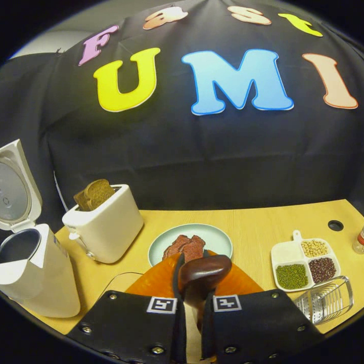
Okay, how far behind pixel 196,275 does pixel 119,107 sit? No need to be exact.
by 18 inches
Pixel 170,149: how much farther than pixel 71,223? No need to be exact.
Just about 10 inches.
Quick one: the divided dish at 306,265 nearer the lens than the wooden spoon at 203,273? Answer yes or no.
no
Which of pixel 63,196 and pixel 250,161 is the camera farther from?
Looks like pixel 63,196.
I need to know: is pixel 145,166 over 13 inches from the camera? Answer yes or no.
yes
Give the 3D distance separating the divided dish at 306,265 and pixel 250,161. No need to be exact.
Estimated: 15 inches.
